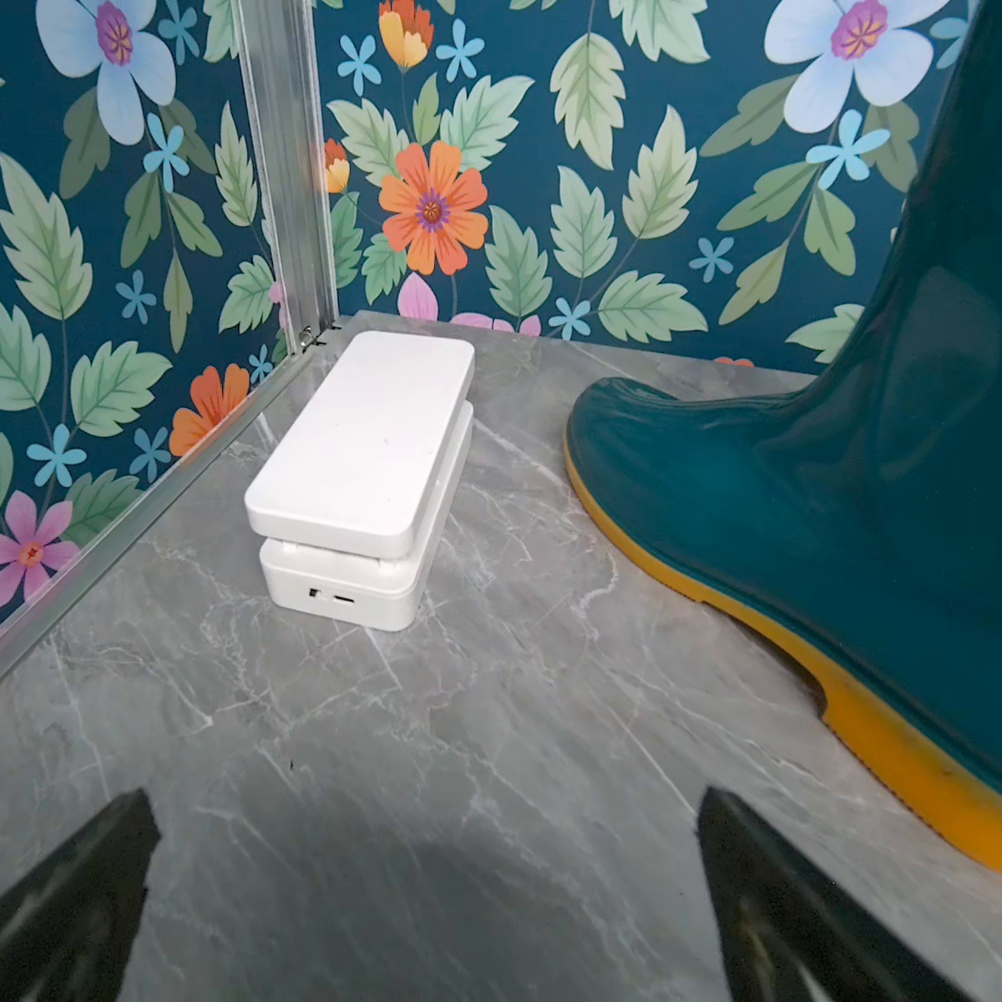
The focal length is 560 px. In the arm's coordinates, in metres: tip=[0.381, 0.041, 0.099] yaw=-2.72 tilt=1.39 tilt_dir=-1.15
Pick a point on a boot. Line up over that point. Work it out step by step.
Boot: at (977, 523)
Where the gripper would land: (434, 992)
Offset right in the picture ≈ 0.149 m
Offset up in the picture ≈ 0.073 m
Picture right, in the arm's axes = (cos(yaw), sin(yaw)) = (cos(-2.72), sin(-2.72)) = (-0.912, -0.409)
Picture up, in the arm's axes = (-sin(yaw), cos(yaw)) = (0.409, -0.912)
Move = offset right * picture right + offset up * picture up = 0.149 * (-0.912, -0.409) + 0.073 * (0.409, -0.912) = (-0.106, -0.128) m
New position = tip + move = (0.381, 0.041) + (-0.106, -0.128) = (0.275, -0.087) m
Distance to move = sqrt((-0.106)^2 + (-0.128)^2) = 0.166 m
Lined up to begin with (within 0.02 m)? 0.166 >= 0.02, so no
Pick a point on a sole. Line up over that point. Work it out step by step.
Sole: at (972, 816)
Where the gripper would land: (434, 992)
Offset right in the picture ≈ 0.158 m
Offset up in the picture ≈ 0.033 m
Picture right, in the arm's axes = (cos(yaw), sin(yaw)) = (cos(-2.72), sin(-2.72)) = (-0.912, -0.409)
Picture up, in the arm's axes = (-sin(yaw), cos(yaw)) = (0.409, -0.912)
Move = offset right * picture right + offset up * picture up = 0.158 * (-0.912, -0.409) + 0.033 * (0.409, -0.912) = (-0.131, -0.095) m
New position = tip + move = (0.381, 0.041) + (-0.131, -0.095) = (0.250, -0.054) m
Distance to move = sqrt((-0.131)^2 + (-0.095)^2) = 0.162 m
Lined up to begin with (within 0.02 m)? 0.162 >= 0.02, so no
